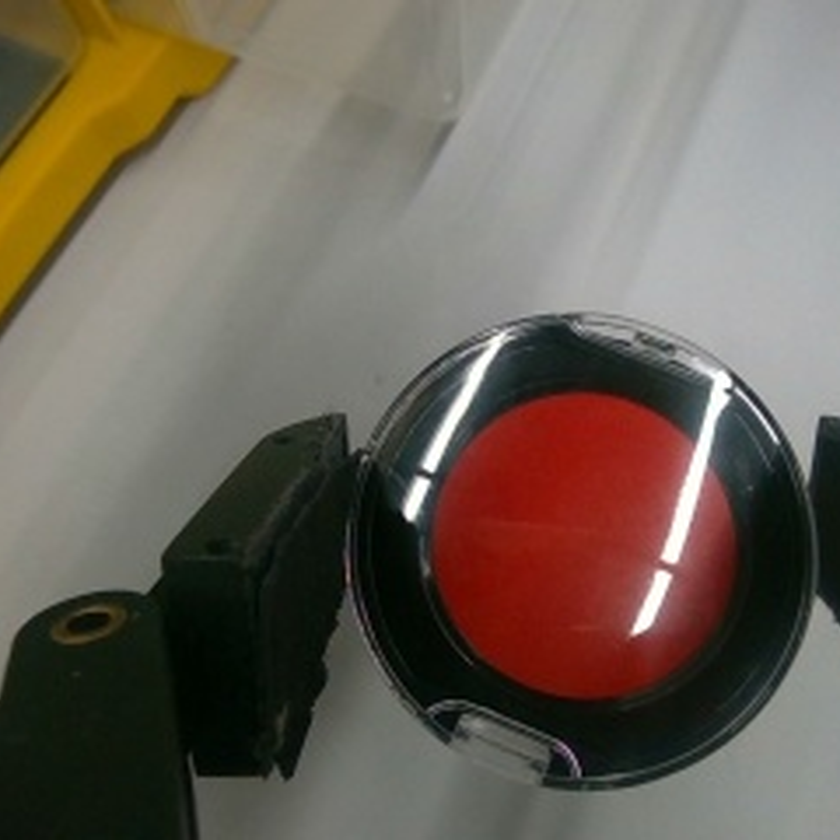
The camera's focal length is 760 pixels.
If the camera pans steadily, which direction, right or left, keeps the round red compact in view the longest?
right
Which way, left or right, is the correct direction to pan the camera to centre the round red compact?
right
